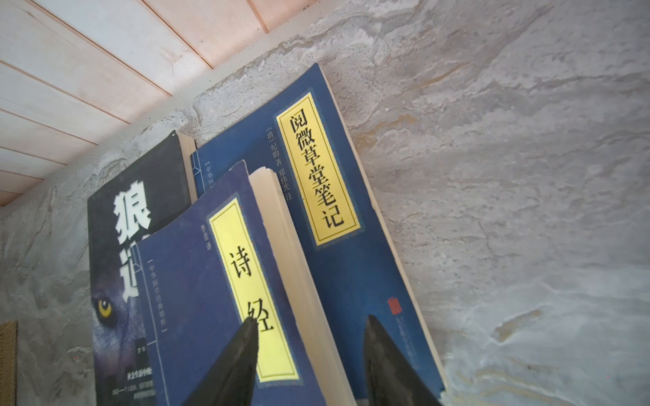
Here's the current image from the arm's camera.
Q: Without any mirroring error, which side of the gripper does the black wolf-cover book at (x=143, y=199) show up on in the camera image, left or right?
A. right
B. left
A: B
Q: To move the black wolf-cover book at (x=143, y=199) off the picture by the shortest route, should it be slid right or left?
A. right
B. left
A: B
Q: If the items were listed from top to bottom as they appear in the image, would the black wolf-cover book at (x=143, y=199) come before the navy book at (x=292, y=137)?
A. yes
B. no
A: B
